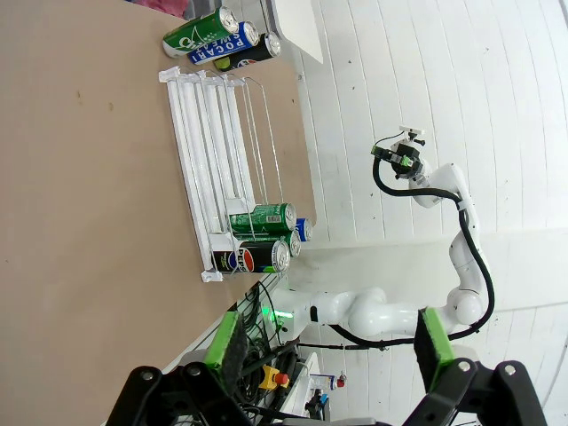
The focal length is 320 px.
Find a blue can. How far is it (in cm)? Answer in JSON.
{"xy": [303, 224], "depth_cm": 67.7}
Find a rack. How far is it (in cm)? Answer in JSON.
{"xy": [204, 97], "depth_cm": 58.5}
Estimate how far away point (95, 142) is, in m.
0.37
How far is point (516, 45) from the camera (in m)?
1.36
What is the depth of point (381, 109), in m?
1.82
